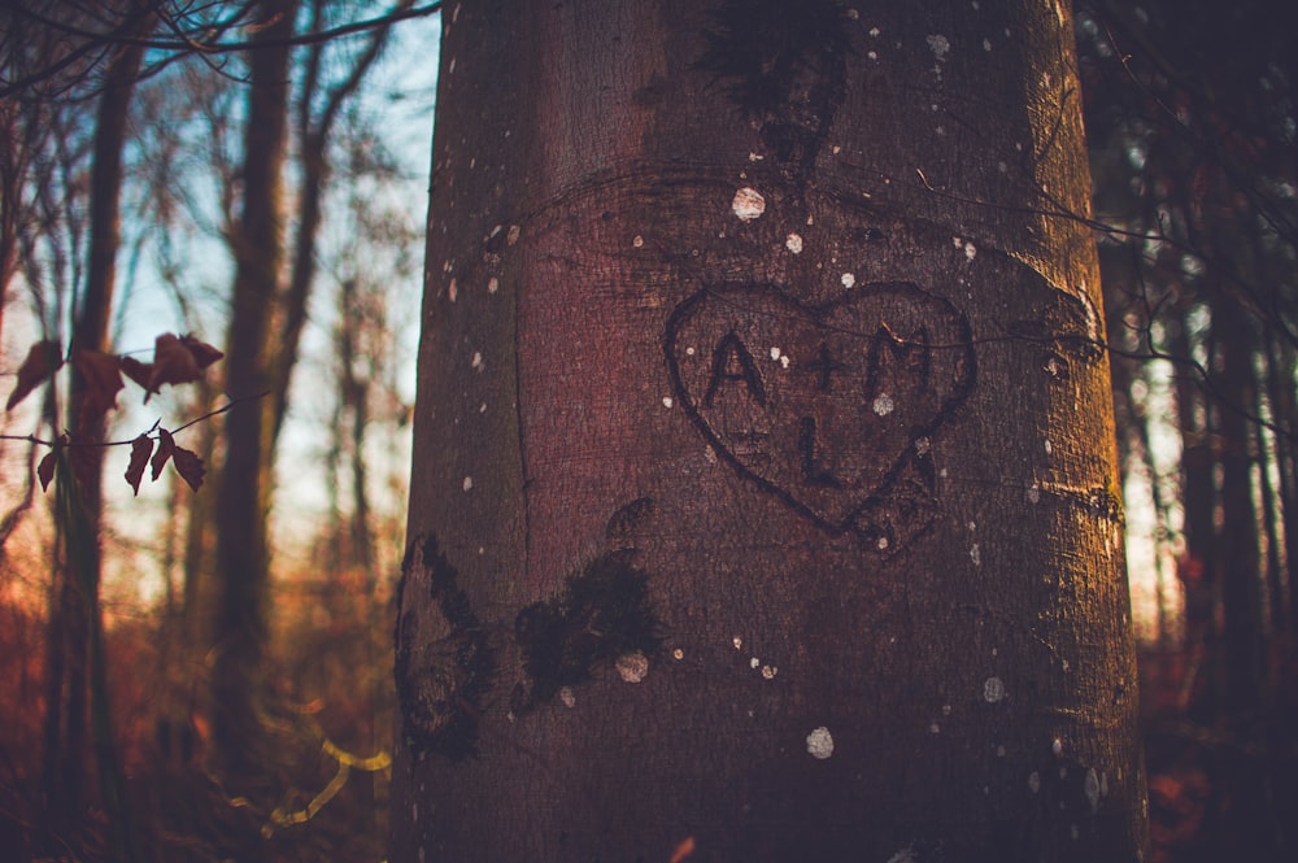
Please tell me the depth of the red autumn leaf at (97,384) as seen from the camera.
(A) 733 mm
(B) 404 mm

A

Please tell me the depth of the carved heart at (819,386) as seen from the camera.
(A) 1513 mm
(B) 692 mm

B

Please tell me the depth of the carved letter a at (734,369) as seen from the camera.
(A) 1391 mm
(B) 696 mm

B

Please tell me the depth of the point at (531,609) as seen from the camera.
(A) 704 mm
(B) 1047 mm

A

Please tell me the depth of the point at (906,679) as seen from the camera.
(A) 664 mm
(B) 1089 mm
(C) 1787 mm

A

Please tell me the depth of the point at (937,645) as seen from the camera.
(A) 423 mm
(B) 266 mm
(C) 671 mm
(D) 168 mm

C

